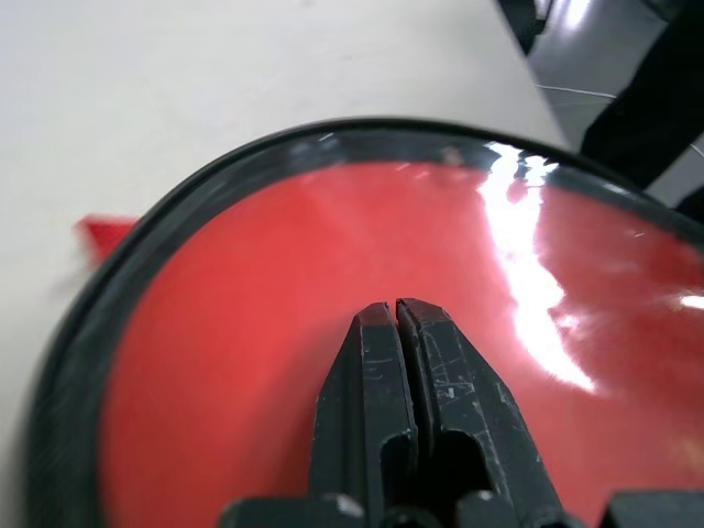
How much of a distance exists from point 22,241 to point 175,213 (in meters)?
0.053

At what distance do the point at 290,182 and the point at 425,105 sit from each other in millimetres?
88

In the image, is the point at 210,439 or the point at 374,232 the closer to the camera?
the point at 210,439

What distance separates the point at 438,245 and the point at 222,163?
0.072 metres

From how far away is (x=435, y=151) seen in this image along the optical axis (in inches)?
6.14

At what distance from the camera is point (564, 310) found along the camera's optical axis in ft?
0.416

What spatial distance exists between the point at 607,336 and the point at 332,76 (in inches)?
6.30

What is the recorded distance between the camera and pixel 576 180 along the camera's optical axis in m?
0.156

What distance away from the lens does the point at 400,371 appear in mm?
69

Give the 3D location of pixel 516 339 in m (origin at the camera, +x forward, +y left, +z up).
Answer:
(0.118, -0.045, -0.020)

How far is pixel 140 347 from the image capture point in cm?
10.0

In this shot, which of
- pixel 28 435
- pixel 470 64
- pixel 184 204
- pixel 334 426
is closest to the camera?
pixel 334 426

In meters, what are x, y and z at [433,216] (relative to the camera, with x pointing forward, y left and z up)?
(0.141, -0.027, 0.017)

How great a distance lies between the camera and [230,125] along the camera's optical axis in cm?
17.6

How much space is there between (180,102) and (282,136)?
2.74 inches

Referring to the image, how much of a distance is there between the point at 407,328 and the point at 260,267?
5.3 cm

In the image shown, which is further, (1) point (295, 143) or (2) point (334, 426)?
(1) point (295, 143)

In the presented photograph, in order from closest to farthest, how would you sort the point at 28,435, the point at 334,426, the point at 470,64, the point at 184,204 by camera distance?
the point at 334,426 < the point at 28,435 < the point at 184,204 < the point at 470,64

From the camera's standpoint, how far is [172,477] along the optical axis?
87mm

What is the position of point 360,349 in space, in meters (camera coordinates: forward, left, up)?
(0.074, -0.002, -0.014)

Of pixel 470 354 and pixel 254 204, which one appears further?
pixel 254 204

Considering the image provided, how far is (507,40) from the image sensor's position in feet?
0.768

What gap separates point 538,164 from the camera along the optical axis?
157mm
